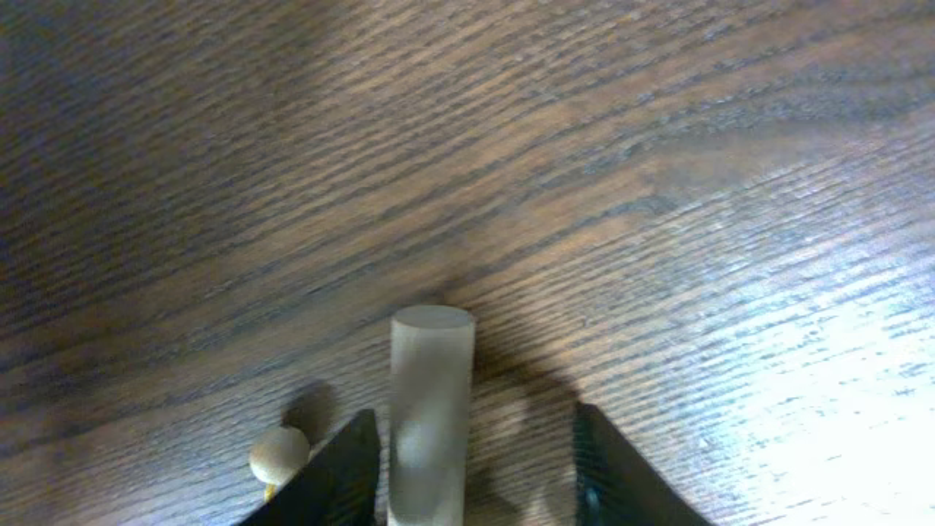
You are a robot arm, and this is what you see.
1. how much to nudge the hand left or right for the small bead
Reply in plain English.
Something like 0.04 m to the left.
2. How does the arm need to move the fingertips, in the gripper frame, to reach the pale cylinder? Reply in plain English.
0.01 m to the left, 0.01 m up and 0.00 m back in the gripper frame.
